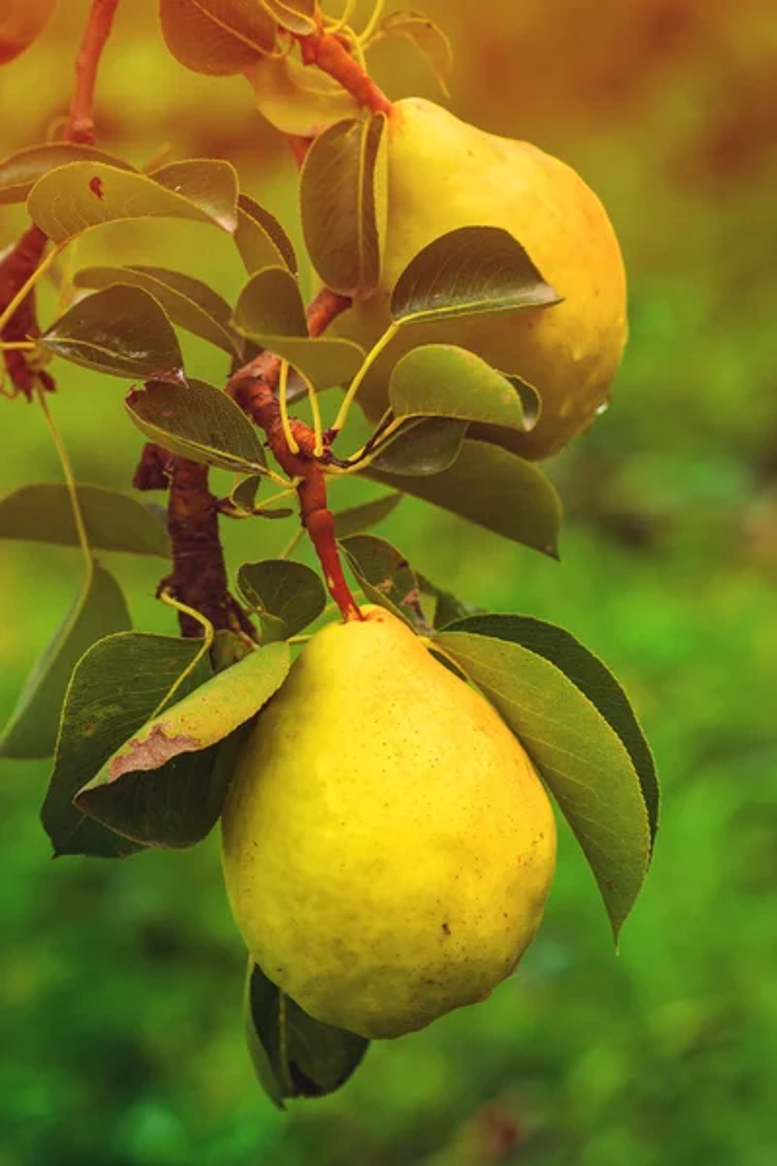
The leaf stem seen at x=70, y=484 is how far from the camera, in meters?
Estimated at 0.657 m.

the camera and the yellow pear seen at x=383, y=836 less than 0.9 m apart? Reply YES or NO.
YES

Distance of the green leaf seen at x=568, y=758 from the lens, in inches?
The camera is 22.1 in from the green leaf seen at x=568, y=758.

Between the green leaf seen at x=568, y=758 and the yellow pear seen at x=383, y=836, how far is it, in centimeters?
About 4.8 cm, straight-line.

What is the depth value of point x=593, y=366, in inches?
Roughly 24.6 in.

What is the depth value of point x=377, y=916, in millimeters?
It's roughly 540 mm from the lens.

